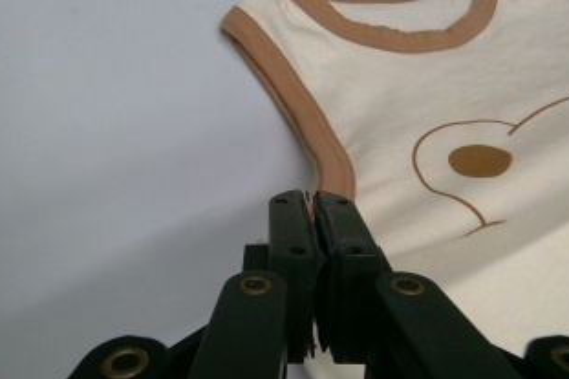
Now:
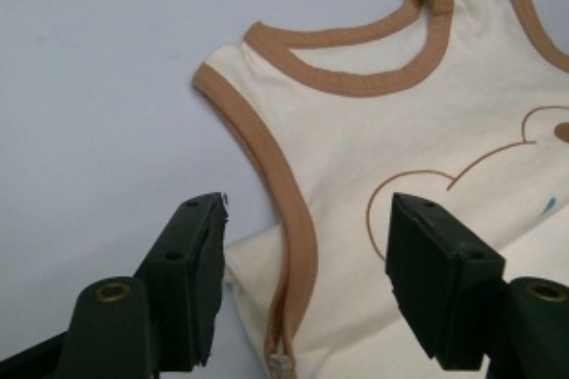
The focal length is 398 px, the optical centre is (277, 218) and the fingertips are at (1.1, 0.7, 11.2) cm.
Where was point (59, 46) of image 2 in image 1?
out of view
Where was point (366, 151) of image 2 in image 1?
[411, 102]
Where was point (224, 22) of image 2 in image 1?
out of view
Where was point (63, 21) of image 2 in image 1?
out of view
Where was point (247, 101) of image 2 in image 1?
[280, 49]
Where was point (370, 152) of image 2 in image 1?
[415, 103]
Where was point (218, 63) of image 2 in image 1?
[251, 8]
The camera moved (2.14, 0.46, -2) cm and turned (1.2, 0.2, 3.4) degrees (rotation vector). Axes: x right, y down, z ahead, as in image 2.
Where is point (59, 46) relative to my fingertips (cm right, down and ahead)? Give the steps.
Same point in image 1: out of view, so can't triangulate
Depth by eye ≈ 18.9 cm
Right of the camera ≈ -10.5 cm
Down from the camera ≈ -8.3 cm
Offset = (right, down, depth) - fingertips = (-10.5, -8.3, 18.9) - (1.1, 0.7, 11.2) = (-11.6, -9.0, 7.7) cm
Between the fingers? no
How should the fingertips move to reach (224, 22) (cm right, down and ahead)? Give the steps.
Same point in image 1: out of view, so can't triangulate
Depth by eye ≈ 21.2 cm
Right of the camera = (x - centre x) * depth / focal length = (224 - 277) * 21.2 / 398 = -2.8 cm
Down from the camera = (y - centre y) * depth / focal length = (22 - 218) * 21.2 / 398 = -10.4 cm
Offset = (right, down, depth) - fingertips = (-2.8, -10.4, 21.2) - (1.1, 0.7, 11.2) = (-3.9, -11.1, 10.0) cm
Between the fingers? no
